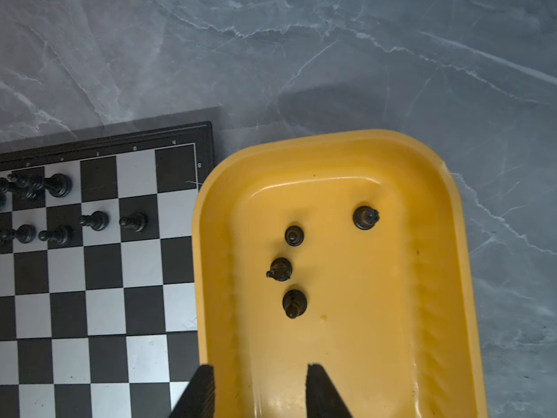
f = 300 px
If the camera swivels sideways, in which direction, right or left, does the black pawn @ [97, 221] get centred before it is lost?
left
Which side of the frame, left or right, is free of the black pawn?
right
